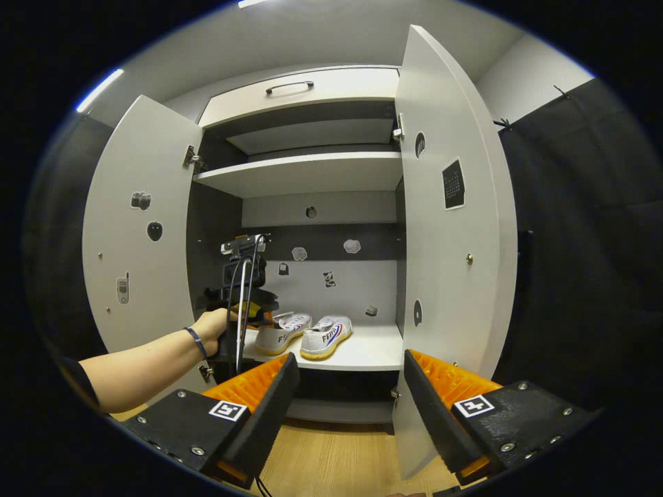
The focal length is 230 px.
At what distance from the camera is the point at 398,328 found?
1.958ft

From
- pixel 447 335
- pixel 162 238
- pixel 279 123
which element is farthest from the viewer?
pixel 279 123

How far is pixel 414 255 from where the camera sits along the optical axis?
1.070 feet

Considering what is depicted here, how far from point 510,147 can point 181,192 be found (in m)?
1.249

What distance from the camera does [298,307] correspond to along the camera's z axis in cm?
71.7

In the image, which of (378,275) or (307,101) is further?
(378,275)

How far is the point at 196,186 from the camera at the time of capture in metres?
0.478

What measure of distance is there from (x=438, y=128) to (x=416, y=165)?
10.9 cm

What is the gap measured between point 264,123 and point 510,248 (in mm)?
618

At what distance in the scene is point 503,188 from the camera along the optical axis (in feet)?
0.310

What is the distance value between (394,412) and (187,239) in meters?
0.734

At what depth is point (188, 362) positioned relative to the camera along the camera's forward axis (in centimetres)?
24.0

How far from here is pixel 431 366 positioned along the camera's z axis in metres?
0.113

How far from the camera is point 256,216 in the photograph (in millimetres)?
730

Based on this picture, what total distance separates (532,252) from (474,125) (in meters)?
0.915

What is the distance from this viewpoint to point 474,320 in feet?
0.400

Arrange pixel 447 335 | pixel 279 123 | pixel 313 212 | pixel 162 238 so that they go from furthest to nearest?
pixel 313 212 > pixel 279 123 > pixel 162 238 > pixel 447 335

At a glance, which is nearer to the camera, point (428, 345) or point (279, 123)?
point (428, 345)

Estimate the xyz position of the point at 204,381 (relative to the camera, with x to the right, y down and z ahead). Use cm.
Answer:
(-36.0, 40.4, 41.7)

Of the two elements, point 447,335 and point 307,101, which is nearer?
point 447,335

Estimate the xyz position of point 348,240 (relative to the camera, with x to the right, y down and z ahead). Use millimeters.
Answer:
(53, -29, 691)

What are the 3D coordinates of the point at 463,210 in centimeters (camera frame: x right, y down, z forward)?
(10.1, -3.4, 14.5)

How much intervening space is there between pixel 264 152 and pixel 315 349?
0.731 m
